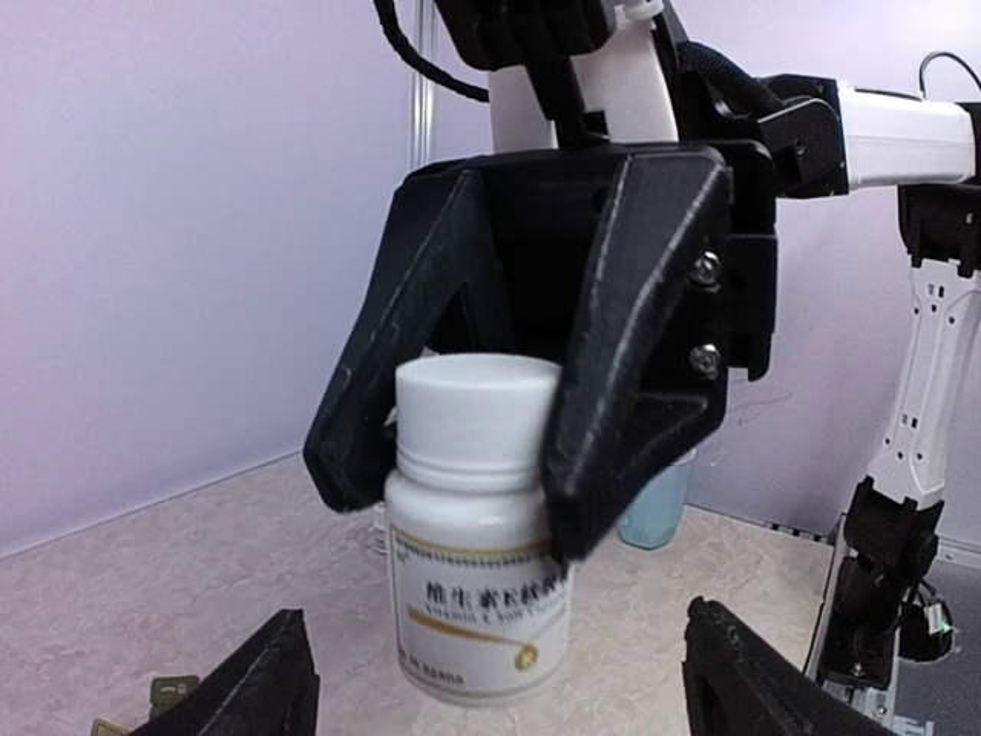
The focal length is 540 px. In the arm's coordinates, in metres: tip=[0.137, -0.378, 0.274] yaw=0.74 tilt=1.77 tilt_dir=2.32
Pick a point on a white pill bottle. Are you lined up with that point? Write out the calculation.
White pill bottle: at (482, 597)
Where the gripper would land if it went straight down: (498, 636)
Error right in the image ~ -0.004 m
Error up in the image ~ -0.013 m (as if seen from straight overhead; perspective puts the point's pixel above the landing spot)
Image right, in the arm's axes = (cos(yaw), sin(yaw)) = (cos(0.74), sin(0.74)) = (0.738, 0.674)
Image up, in the arm's axes = (-sin(yaw), cos(yaw)) = (-0.674, 0.738)
Move = error right * image right + error up * image up = -0.004 * (0.738, 0.674) + (-0.013) * (-0.674, 0.738) = (0.006, -0.012) m
Target = tip + move = (0.137, -0.378) + (0.006, -0.012) = (0.143, -0.390) m
Length of the move = sqrt(0.006**2 + (-0.012)**2) = 0.013 m
Lined up (within 0.02 m)? 0.013 < 0.02, so yes
